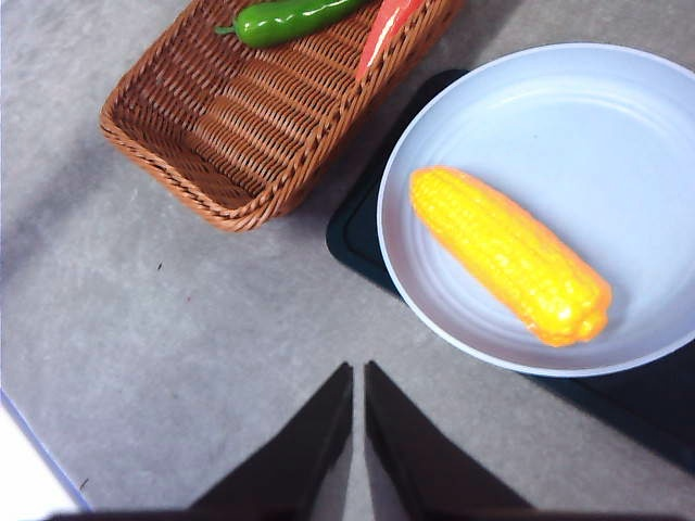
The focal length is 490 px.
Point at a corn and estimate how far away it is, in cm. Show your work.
Position in the image: (507, 250)
Edges: (419, 170), (597, 333)
Apparent size = √((597 - 419)² + (333 - 170)²) = 241 px
Actual size ≈ 13.4 cm
Distance from the camera = focal length × actual size / apparent size = 490 × 13.4 / 241 = 27.2 cm
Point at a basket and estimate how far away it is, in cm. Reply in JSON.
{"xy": [235, 125], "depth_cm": 39.3}
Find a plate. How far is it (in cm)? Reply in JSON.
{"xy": [580, 129], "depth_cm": 30.2}
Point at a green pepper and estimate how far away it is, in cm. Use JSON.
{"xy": [266, 24], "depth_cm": 38.4}
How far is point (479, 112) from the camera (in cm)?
32.2
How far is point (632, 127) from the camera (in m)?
0.291
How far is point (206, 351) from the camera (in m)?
0.339
